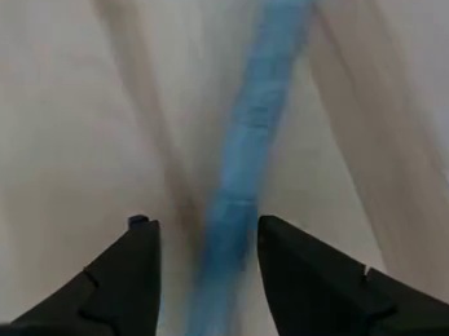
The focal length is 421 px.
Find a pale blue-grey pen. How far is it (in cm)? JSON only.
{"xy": [249, 141], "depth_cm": 11.4}
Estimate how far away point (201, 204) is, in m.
0.12
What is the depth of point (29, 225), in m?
0.12
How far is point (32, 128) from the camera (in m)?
0.12
